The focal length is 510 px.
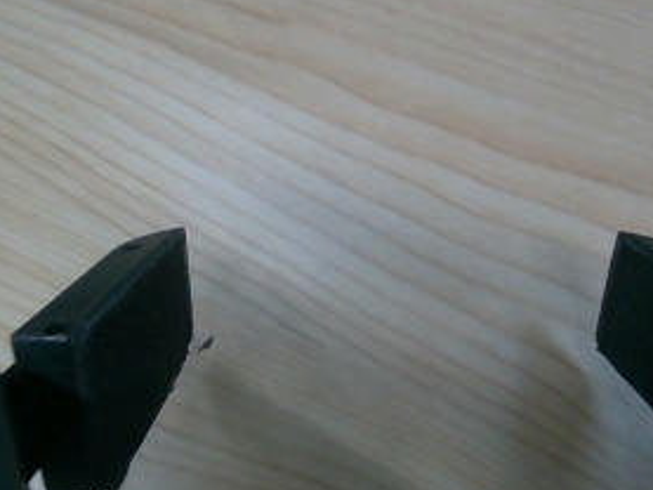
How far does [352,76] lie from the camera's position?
0.487 feet

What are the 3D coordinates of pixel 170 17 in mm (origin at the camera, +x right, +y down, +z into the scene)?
(-50, -73, 164)

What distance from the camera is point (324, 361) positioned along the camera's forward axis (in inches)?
4.34

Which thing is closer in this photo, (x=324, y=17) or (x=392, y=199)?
(x=392, y=199)

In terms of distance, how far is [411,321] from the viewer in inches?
4.45

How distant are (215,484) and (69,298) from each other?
0.051 metres

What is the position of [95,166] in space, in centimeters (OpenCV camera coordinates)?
(-6.1, -2.1, 13.7)

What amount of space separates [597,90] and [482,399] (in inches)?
3.75

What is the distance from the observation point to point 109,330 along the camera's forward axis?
2.70 inches

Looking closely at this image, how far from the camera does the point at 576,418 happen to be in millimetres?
102

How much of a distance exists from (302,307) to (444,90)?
75 millimetres

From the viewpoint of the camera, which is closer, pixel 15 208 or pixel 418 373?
pixel 418 373

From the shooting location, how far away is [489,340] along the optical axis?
0.110 metres

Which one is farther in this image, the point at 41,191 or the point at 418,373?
the point at 41,191

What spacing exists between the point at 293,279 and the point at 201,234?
26mm

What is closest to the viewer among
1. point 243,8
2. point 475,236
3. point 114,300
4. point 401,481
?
point 114,300

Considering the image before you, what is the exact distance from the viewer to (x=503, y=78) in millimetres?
145

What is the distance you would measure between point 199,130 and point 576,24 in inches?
4.70

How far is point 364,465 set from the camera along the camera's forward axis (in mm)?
100

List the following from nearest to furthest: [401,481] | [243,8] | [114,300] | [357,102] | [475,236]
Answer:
[114,300]
[401,481]
[475,236]
[357,102]
[243,8]

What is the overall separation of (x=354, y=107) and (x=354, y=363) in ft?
0.237

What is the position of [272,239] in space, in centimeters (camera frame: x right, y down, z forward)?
(-1.3, -0.1, 12.4)

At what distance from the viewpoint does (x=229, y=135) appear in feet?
0.459
